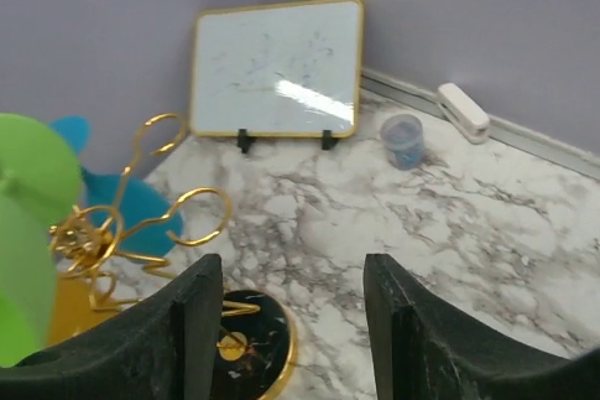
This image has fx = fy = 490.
For the whiteboard, the width is 20.8 cm.
The span of the small bluish cup from edge to edge is 5.3 cm.
Tip to tip, the small bluish cup measures about 7.7 cm.
